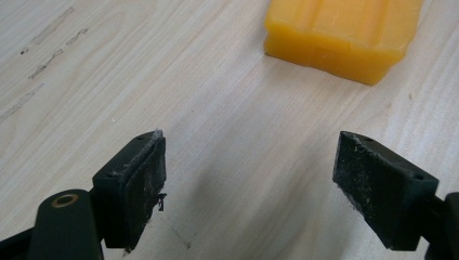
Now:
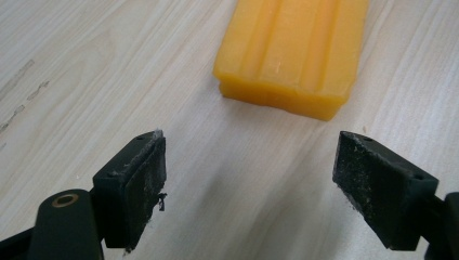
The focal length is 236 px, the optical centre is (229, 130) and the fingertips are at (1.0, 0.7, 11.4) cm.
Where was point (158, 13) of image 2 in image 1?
out of view
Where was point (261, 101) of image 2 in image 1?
[306, 60]
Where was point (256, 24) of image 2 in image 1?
out of view
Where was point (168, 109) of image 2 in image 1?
[208, 63]
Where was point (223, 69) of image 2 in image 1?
[276, 18]
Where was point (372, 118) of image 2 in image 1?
[420, 85]
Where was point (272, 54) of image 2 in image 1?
[329, 2]
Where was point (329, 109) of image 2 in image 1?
[379, 70]
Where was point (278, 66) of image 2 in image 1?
[334, 18]
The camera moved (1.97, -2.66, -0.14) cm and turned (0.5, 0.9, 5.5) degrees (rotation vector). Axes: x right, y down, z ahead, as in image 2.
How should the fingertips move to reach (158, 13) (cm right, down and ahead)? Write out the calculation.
In image 1: out of view, so can't triangulate
Depth ≈ 18.0 cm
Right of the camera = (x - centre x) × depth / focal length = (158 - 229) × 18.0 / 236 = -5.4 cm
Down from the camera = (y - centre y) × depth / focal length = (13 - 130) × 18.0 / 236 = -8.9 cm
Offset = (right, down, depth) - fingertips = (-5.4, -8.9, 18.0) - (1.0, 0.7, 11.4) = (-6.4, -9.6, 6.6) cm
Between the fingers? no
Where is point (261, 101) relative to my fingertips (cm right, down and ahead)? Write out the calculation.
In image 1: (306, 60)
Lens distortion: small
Without the rotation = (306, 60) rotated by (-0.5, -0.9, -5.5) degrees = (295, 56)
Shift in y = 56 - 101 = -45 px
Pixels from centre = 56 - 130 = -74 px
Depth = (focal length × move down - pixels from centre × move ahead) / shift = (236 × (-2.66) - (-74) × (-0.14)) / (-45) = (-627.76 - 10.36) / (-45) = -638.12 / (-45) = 14.2 cm
Right of the camera = (x - centre x) × depth / focal length = (261 - 229) × 14.2 / 236 = 1.9 cm
Down from the camera = (y - centre y) × depth / focal length = (101 - 130) × 14.2 / 236 = -1.7 cm
Offset = (right, down, depth) - fingertips = (1.9, -1.7, 14.2) - (1.0, 0.7, 11.4) = (0.9, -2.4, 2.8) cm
Between the fingers? no
